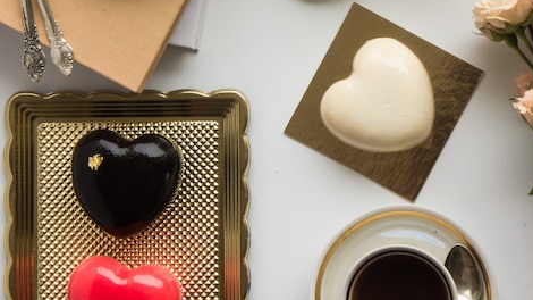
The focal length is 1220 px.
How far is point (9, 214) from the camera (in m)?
0.975
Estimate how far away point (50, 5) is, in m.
0.925
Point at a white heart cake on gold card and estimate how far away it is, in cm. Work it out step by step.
Position in the image: (381, 99)
Endpoints: (345, 142), (417, 57)
Apparent size = sqrt((417 - 345)^2 + (142 - 57)^2) = 111 px
Actual size ≈ 8.7 cm
Distance from the camera = focal length * actual size / apparent size = 1220 * 8.7 / 111 = 95.6 cm
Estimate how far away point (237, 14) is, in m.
0.987
